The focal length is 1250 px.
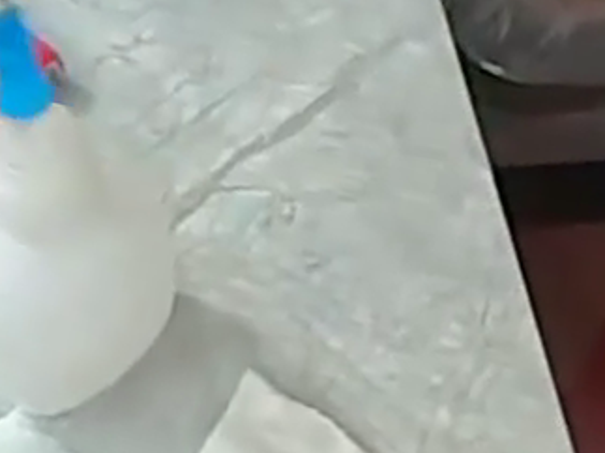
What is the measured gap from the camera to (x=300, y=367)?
21.6cm

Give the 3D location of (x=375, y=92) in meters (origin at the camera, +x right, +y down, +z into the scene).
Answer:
(0.014, -0.025, 0.246)

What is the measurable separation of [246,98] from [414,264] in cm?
4.7

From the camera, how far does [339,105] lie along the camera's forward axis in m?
0.243

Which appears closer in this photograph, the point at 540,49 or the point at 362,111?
the point at 362,111

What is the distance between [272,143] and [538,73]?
19.5 cm

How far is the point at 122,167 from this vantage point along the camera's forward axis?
0.766ft

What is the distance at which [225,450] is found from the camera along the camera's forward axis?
206 mm

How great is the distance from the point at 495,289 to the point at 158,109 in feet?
0.235

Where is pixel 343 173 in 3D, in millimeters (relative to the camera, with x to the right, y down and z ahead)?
(7, -10, 236)

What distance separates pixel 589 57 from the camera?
0.414 meters

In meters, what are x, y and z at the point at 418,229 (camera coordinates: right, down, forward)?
(0.021, 0.001, 0.231)

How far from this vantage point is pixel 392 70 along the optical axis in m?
0.248

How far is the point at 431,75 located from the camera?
0.813 ft

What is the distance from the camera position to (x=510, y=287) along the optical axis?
8.93 inches

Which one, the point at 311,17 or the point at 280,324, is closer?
the point at 280,324

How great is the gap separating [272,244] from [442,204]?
1.27 inches

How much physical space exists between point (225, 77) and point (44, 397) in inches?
2.91

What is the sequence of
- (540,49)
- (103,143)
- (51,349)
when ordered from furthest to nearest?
(540,49)
(103,143)
(51,349)

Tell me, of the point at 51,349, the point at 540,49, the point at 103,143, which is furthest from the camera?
the point at 540,49

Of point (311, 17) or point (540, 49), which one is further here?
point (540, 49)

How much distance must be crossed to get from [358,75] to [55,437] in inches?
3.63

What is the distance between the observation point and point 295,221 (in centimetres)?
23.0
